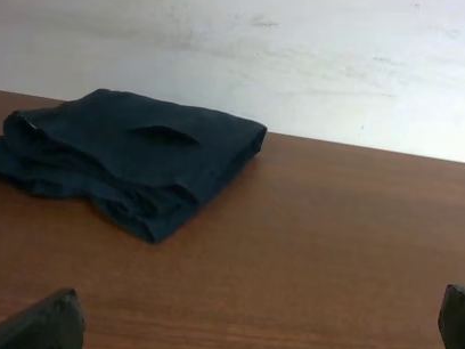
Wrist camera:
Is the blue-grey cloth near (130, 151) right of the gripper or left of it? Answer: left
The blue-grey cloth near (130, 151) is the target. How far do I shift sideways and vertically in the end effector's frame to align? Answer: left by 15.7 centimeters / down by 9.2 centimeters
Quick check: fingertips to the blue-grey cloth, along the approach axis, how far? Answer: 32.7 centimeters
